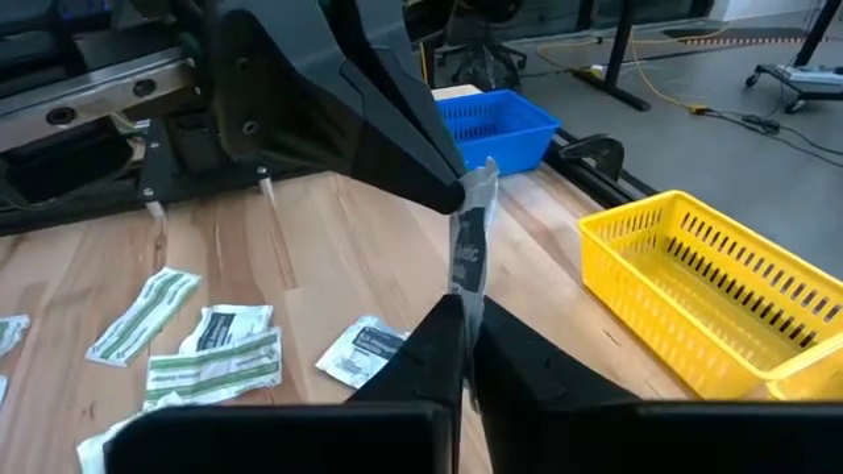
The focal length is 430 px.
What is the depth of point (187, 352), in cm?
29.2
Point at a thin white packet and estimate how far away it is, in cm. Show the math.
Position in the image: (229, 321)
Endpoints: (194, 331), (272, 311)
Size in the image = sqrt((272 - 194)**2 + (331 - 311)**2) = 81 px
Actual size ~ 5.6 cm
Distance = focal length * actual size / size in the image = 430 * 5.6 / 81 = 29.7 cm
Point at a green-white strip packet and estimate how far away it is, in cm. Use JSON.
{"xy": [171, 285], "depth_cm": 34.4}
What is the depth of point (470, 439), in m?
0.250
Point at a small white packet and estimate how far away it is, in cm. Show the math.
Position in the image: (366, 344)
Endpoints: (337, 378), (386, 325)
Size in the image = sqrt((386 - 337)**2 + (378 - 325)**2) = 72 px
Actual size ~ 5.1 cm
Distance = focal length * actual size / size in the image = 430 * 5.1 / 72 = 30.5 cm
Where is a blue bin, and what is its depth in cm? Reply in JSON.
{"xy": [481, 119], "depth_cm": 54.7}
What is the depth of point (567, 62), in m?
3.386
